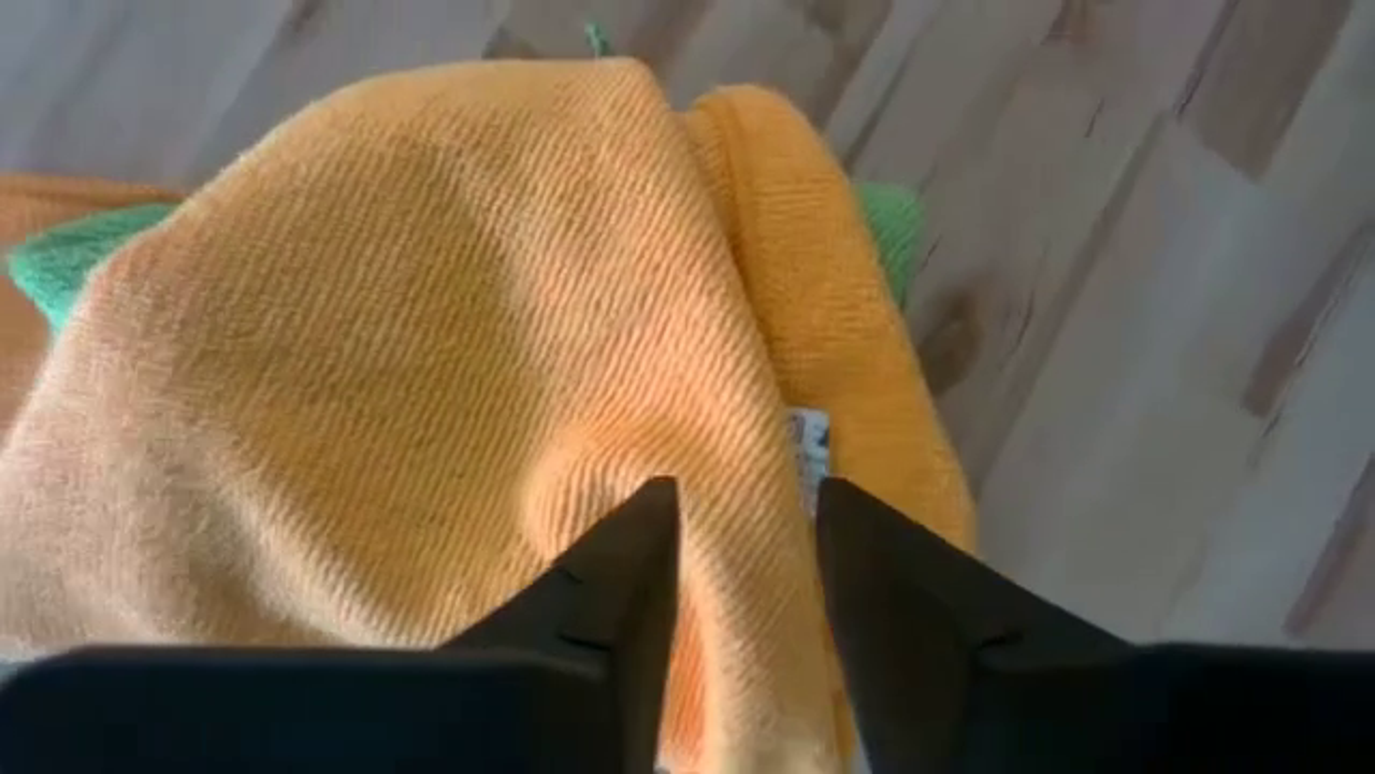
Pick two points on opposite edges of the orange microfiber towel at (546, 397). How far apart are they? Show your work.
Real size ≈ 16.6 cm
Edges: (72, 316), (957, 468)
Size in the image = √((957 − 72)² + (468 − 316)²) = 898 px
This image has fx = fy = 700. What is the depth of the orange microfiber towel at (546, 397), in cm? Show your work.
Depth = focal length × real size / size in the image = 700 × 16.6 / 898 = 12.9 cm
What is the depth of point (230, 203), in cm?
12.3
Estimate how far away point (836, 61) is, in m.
0.196
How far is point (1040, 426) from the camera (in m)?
0.213
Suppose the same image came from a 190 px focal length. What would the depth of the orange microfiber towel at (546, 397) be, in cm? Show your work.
Depth = focal length × real size / size in the image = 190 × 16.6 / 898 = 3.5 cm
